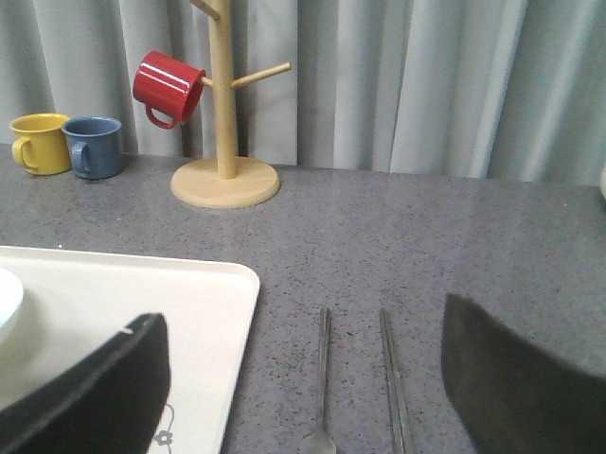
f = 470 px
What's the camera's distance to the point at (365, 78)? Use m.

0.653 m from the camera.

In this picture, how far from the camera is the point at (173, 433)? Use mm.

About 320 mm from the camera.

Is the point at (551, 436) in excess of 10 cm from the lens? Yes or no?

no

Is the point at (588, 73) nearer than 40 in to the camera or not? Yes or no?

yes

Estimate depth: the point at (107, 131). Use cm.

About 66.5 cm.

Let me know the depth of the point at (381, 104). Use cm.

That's 68.1 cm.

